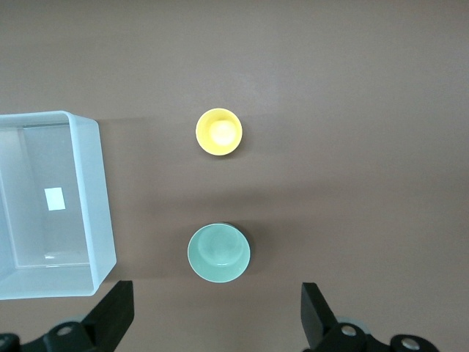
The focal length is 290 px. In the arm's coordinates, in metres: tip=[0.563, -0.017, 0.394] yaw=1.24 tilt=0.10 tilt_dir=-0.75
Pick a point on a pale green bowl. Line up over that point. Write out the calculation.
Pale green bowl: pixel (218, 252)
Going straight down, the gripper lands at: (240, 173)
Error right in the picture ≈ -0.049 m
Error up in the picture ≈ -0.169 m
Picture right, in the arm's axes = (cos(yaw), sin(yaw)) = (cos(1.24), sin(1.24)) = (0.325, 0.946)
Picture up, in the arm's axes = (-sin(yaw), cos(yaw)) = (-0.946, 0.325)
Move = error right * picture right + error up * picture up = -0.049 * (0.325, 0.946) + (-0.169) * (-0.946, 0.325) = (0.144, -0.101) m
Target = tip + move = (0.563, -0.017) + (0.144, -0.101) = (0.707, -0.118) m
Length of the move = sqrt(0.144^2 + (-0.101)^2) = 0.176 m
Lined up before the move (within 0.02 m)? 0.176 >= 0.02, so no
